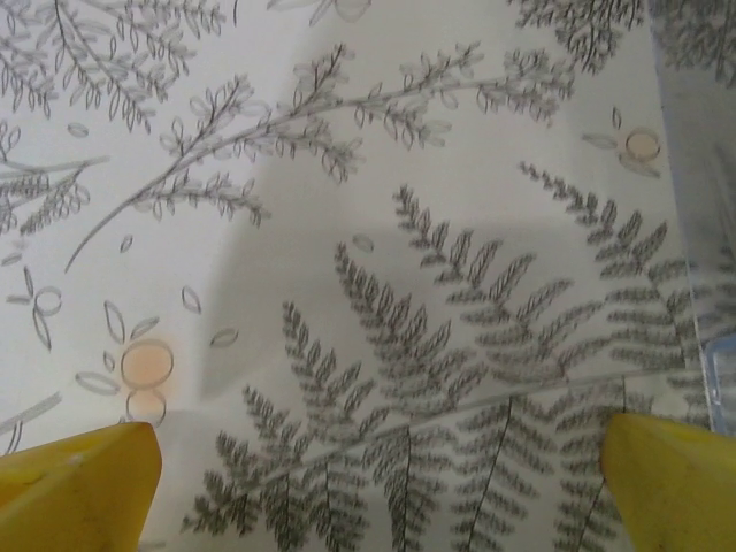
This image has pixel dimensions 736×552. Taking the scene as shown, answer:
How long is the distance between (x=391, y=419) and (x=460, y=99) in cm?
7.6

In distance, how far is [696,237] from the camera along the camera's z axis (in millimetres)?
99

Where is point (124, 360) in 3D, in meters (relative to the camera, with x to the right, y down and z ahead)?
(-0.058, 0.020, 0.105)

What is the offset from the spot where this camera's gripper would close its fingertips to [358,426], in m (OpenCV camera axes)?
(-0.005, -0.001, 0.005)

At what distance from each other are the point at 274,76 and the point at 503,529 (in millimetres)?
118

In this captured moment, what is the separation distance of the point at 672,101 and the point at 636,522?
9.1 cm

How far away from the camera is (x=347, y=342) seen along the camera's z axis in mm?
102

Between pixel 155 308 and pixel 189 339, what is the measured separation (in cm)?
1.1

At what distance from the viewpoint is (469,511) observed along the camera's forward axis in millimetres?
95

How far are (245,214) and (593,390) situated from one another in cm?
8.8

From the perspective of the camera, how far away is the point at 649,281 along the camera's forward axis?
0.322 feet

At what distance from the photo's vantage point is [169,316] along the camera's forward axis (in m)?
0.106

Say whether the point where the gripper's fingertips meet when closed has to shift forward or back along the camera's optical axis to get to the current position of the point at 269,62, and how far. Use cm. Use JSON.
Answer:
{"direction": "forward", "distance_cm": 1.9}

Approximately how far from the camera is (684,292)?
0.319ft

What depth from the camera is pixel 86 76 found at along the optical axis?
11.6 centimetres

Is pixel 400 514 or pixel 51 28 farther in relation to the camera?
pixel 51 28

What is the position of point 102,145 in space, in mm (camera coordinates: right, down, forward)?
(-69, -33, 113)

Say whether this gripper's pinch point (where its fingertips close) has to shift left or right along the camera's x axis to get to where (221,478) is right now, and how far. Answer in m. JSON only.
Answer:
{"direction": "left", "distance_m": 0.036}

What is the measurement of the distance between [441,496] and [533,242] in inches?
2.34

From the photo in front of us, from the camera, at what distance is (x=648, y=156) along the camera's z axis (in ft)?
0.334

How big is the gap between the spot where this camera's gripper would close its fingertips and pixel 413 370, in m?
0.016

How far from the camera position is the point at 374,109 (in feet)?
0.356

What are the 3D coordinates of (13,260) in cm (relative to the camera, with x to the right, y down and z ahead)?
(-9.0, -0.4, 11.1)
